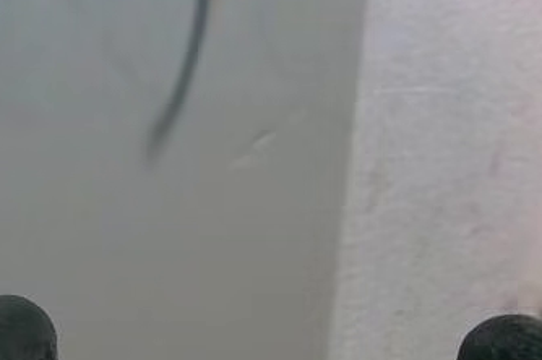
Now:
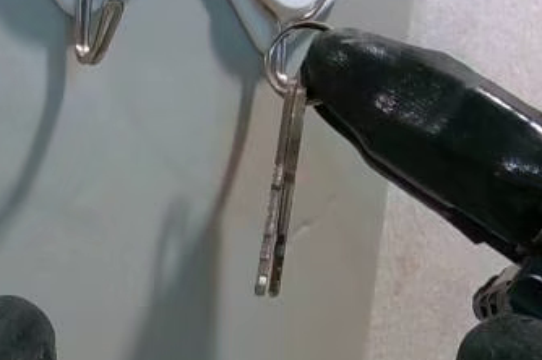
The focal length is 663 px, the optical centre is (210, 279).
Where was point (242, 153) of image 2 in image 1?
[196, 50]
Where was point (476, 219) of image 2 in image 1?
moved
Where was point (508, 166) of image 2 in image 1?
moved
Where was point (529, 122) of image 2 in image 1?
moved
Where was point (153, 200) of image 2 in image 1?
[100, 98]
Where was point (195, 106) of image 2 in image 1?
out of view
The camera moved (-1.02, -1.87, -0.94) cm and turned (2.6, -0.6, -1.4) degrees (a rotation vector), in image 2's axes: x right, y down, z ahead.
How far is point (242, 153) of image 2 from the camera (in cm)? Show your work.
Match in image 1: (196, 50)
Lens distortion: small
Corrected for the turn = (196, 50) rotated by (-2.6, 0.6, 1.4) degrees = (208, 83)
Disparity in y = 83 − 153 = -70 px
Pixels from centre = 83 − 279 = -196 px
Depth = (focal length × move down − pixels from centre × move ahead) / disparity = (663 × (-1.87) − (-196) × (-0.94)) / (-70) = (-1239.81 − 184.24) / (-70) = -1424.05 / (-70) = 20.3 cm
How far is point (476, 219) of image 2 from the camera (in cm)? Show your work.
Match in image 1: it moved, so can't triangulate
Depth by eye ≈ 15.6 cm
